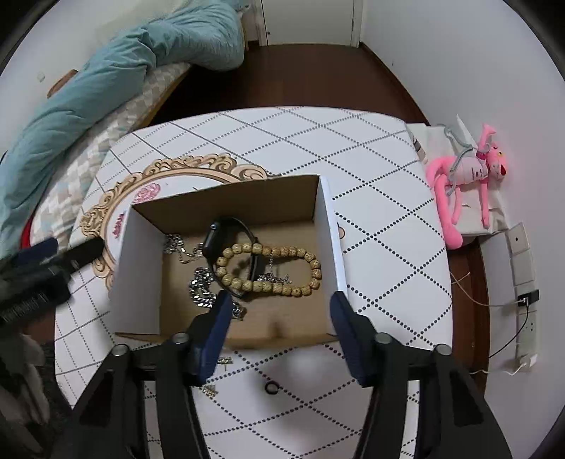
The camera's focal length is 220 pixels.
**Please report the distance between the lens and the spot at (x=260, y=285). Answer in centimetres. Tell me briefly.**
Looks like 17.9 centimeters.

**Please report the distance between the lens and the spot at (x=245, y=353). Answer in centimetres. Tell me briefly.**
Looks like 17.9 centimeters.

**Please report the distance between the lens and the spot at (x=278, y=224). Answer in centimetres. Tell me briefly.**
Looks like 22.1 centimeters.

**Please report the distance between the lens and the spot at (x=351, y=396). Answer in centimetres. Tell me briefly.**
Looks like 15.4 centimeters.

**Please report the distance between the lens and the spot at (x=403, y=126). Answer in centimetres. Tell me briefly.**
Looks like 27.5 centimeters.

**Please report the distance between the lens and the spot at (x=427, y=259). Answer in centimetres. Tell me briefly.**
Looks like 19.5 centimeters.

